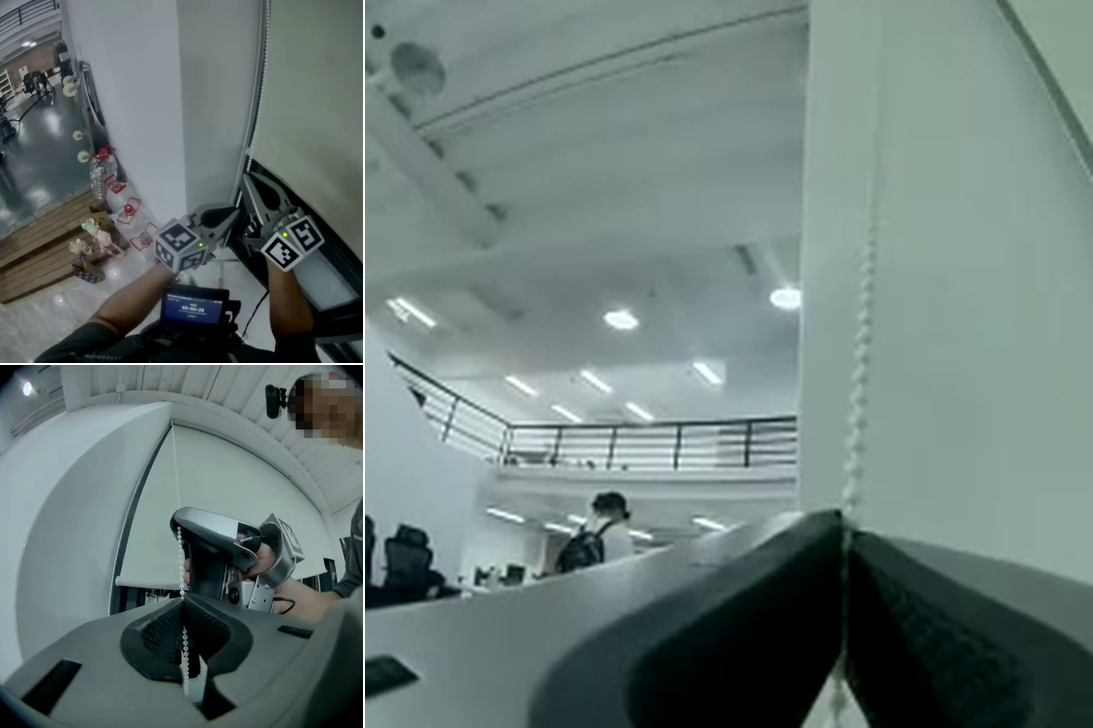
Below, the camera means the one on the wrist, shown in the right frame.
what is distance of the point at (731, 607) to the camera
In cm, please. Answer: 7.9 centimeters.
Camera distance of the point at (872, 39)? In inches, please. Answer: 15.6 inches.
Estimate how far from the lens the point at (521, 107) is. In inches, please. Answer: 65.4 inches.
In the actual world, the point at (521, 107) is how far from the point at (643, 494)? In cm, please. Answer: 422.9 centimeters.
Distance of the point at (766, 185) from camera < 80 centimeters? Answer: No.
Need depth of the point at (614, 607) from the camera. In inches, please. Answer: 3.0 inches.
